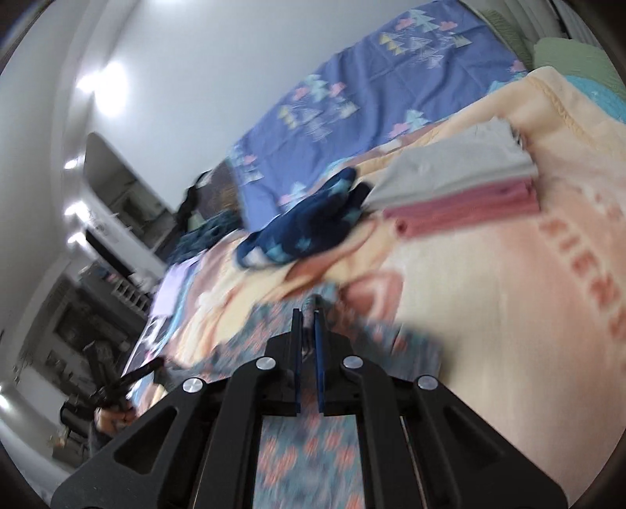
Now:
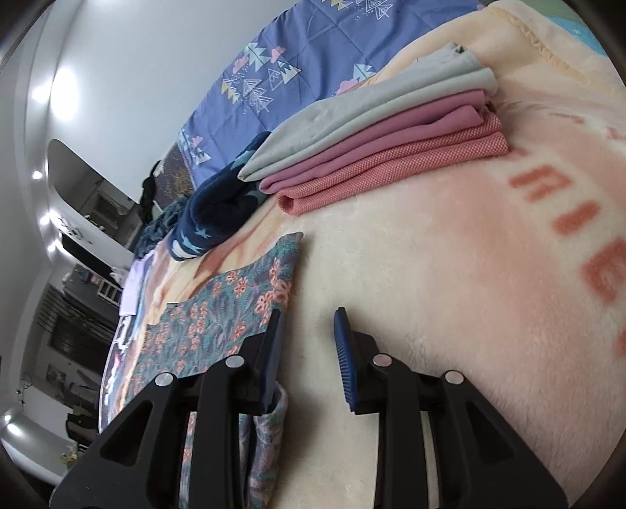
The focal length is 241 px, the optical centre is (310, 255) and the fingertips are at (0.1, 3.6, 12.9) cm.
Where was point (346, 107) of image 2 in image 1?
[443, 167]
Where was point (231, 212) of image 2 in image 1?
[334, 229]
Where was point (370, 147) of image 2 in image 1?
[467, 202]
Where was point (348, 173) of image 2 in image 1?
[451, 216]
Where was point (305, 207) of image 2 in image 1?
[417, 234]
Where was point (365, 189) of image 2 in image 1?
[460, 228]
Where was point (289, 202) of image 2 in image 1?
[403, 229]
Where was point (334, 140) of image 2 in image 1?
[448, 194]
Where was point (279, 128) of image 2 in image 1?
[390, 170]
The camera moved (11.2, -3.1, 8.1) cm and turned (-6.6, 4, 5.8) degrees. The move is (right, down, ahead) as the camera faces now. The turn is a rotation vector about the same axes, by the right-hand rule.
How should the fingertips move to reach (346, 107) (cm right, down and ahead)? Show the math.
Same point in image 1: (443, 167)
Lens distortion: too large to triangulate
Depth ≈ 15.7 cm
Right of the camera ≈ 2.7 cm
Down from the camera ≈ -11.3 cm
From the fingertips = (right, down, depth) - fingertips = (2.7, -11.3, 15.7) - (0.1, 3.6, 12.9) = (2.6, -14.9, 2.8) cm
Between the fingers? no
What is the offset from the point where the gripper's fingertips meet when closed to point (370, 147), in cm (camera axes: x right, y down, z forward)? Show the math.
Same point in image 1: (467, 202)
Lens distortion: too large to triangulate
Depth ≈ 13.8 cm
Right of the camera ≈ 3.8 cm
Down from the camera ≈ -6.9 cm
From the fingertips = (right, down, depth) - fingertips = (3.8, -6.9, 13.8) - (0.1, 3.6, 12.9) = (3.7, -10.5, 0.9) cm
Between the fingers? no
